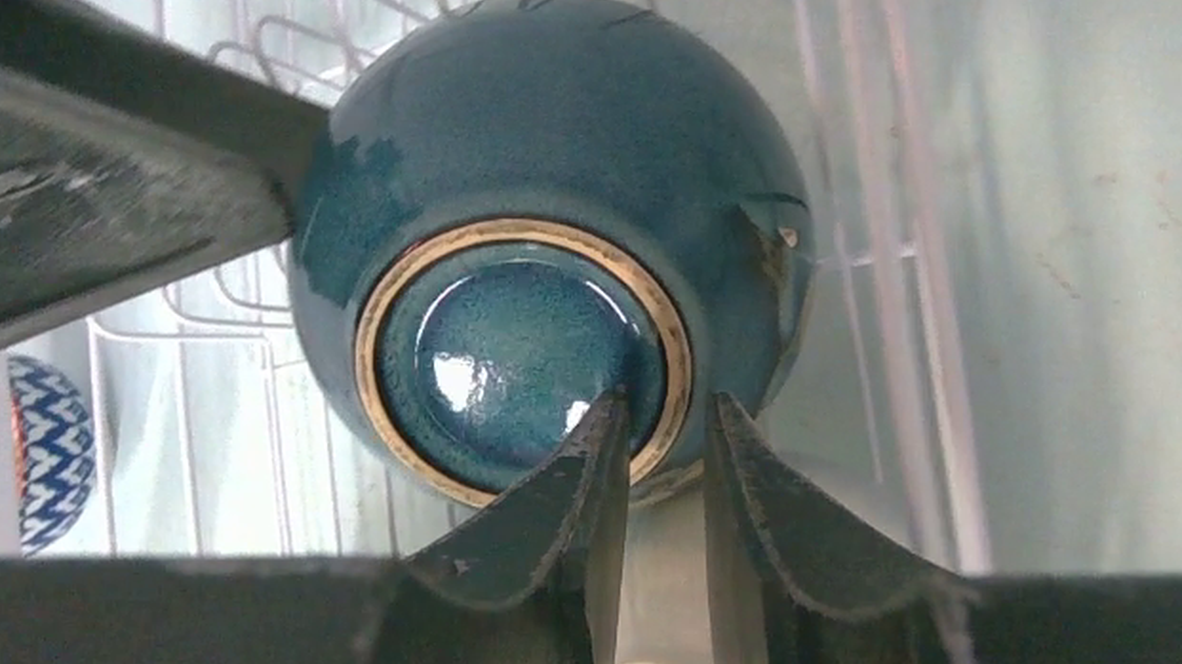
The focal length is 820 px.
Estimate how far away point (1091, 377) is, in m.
0.204
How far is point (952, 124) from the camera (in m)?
0.221
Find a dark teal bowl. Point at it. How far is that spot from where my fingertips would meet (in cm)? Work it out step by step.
Where the fingertips would meet: at (664, 407), depth ≈ 14.9 cm
Dark teal bowl: at (551, 248), depth ≈ 13.9 cm
Ahead = object depth - fingertip depth = 13.9 - 14.9 = -1.0 cm
Right of the fingertips ≈ -1.9 cm
Down from the fingertips ≈ -2.8 cm
Distance = sqrt(ahead^2 + right^2 + down^2) = sqrt((-1.0)^2 + (-1.9)^2 + (-2.8)^2) = 3.5 cm
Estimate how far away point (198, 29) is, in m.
0.402
